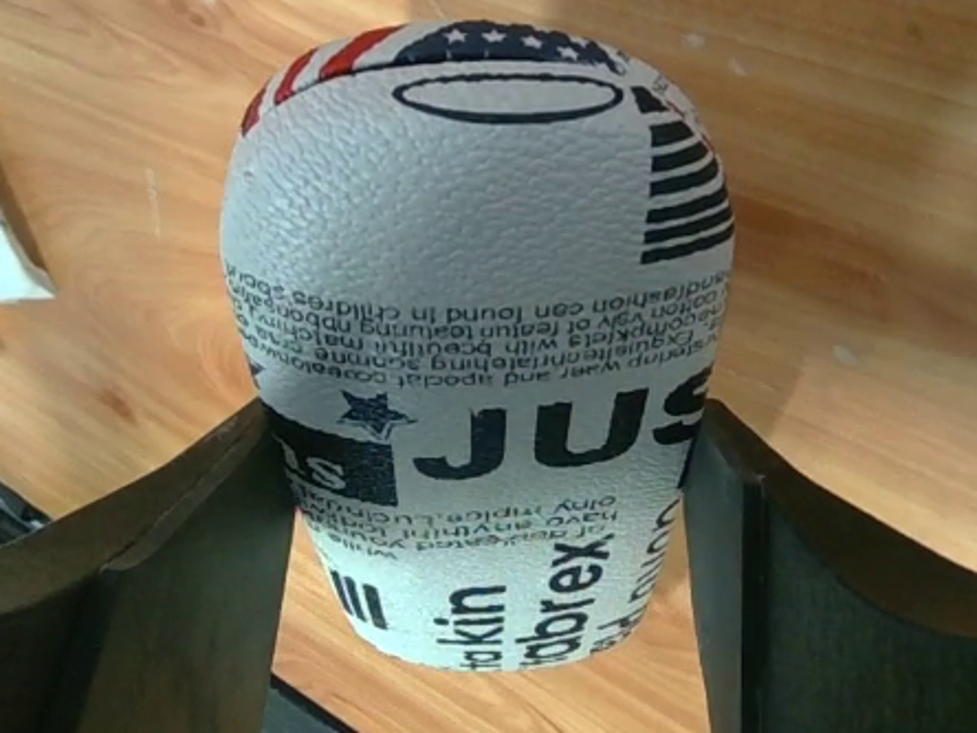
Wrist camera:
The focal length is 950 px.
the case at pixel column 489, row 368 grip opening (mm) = 62
